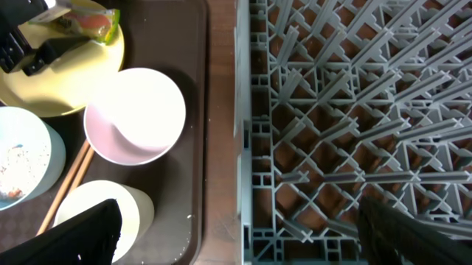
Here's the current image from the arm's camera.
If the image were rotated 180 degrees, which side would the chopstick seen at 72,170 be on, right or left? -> right
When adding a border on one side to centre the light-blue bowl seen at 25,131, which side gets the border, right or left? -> left
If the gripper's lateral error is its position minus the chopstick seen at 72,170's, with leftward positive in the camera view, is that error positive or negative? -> negative
